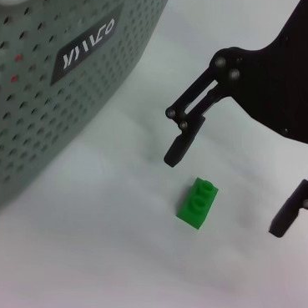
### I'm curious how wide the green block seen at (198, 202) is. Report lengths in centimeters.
1.5 centimeters

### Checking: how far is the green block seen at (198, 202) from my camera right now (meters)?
0.309 meters

